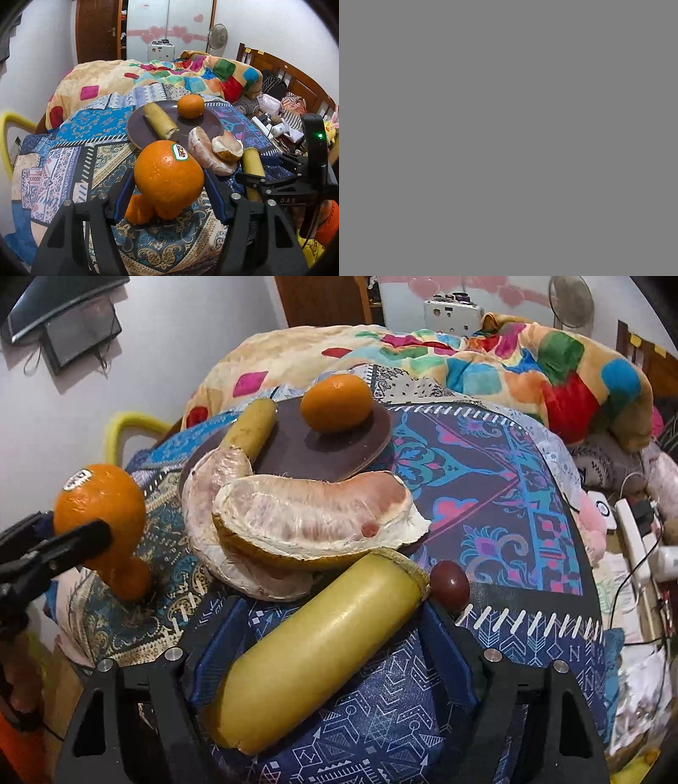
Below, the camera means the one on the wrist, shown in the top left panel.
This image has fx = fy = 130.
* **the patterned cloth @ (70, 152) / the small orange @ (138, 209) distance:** 19.3 cm.
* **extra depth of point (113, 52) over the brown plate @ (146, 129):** 167.1 cm.
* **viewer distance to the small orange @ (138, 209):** 12.3 cm.
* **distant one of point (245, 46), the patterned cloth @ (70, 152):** Point (245, 46).
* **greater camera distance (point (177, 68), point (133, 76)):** Point (177, 68).
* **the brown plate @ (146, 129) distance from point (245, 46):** 179.9 cm.
